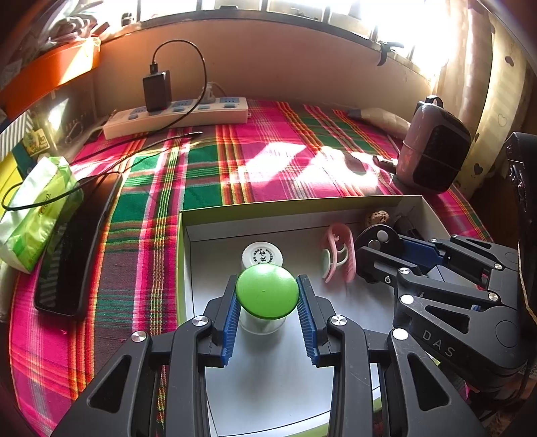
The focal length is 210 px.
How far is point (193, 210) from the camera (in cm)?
13.1
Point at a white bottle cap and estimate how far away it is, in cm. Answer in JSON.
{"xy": [262, 255], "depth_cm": 13.4}
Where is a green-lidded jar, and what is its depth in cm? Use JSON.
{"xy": [267, 291], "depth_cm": 10.2}
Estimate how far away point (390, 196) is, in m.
0.17
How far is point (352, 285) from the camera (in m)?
0.15
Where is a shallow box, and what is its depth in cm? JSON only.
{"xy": [288, 209], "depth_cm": 15.3}
